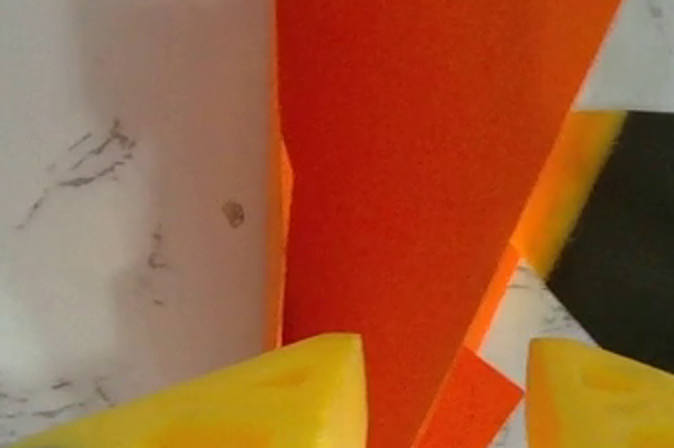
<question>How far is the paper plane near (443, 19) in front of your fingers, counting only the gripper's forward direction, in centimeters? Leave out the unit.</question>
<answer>4.4</answer>
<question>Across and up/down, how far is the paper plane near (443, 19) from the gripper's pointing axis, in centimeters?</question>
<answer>left 0.1, up 2.9</answer>
